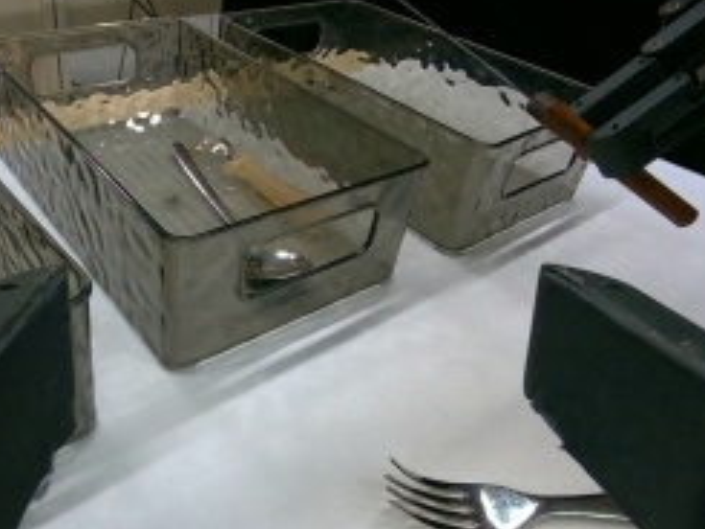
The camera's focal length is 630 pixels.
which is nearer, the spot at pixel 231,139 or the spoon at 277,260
spoon at 277,260
